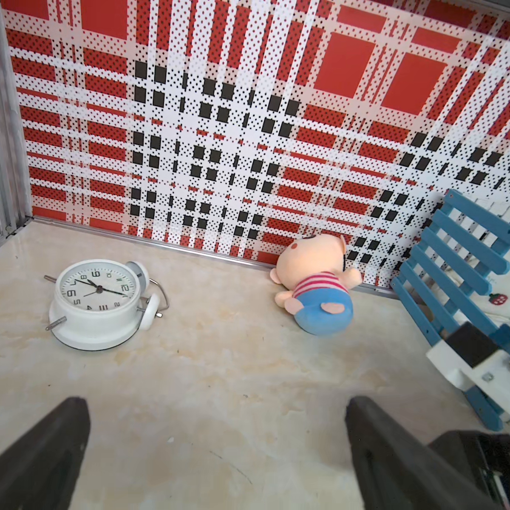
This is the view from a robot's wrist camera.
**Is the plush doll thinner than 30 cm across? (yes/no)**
Yes

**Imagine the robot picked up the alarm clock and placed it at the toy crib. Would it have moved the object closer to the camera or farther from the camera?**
Farther

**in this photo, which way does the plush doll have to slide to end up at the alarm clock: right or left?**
Left

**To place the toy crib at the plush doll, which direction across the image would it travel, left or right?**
Left

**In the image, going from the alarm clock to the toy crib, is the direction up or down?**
Up

